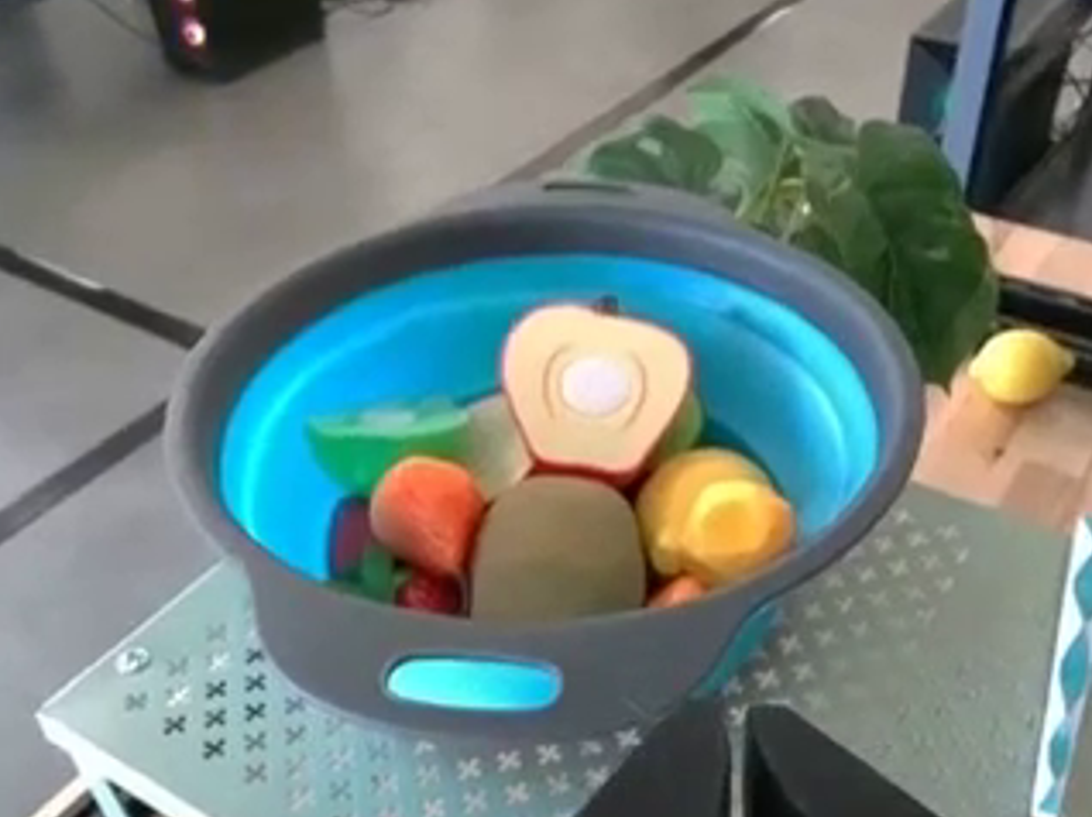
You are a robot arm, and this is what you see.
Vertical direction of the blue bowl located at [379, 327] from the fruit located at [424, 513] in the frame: up
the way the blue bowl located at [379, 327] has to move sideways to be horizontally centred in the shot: right.
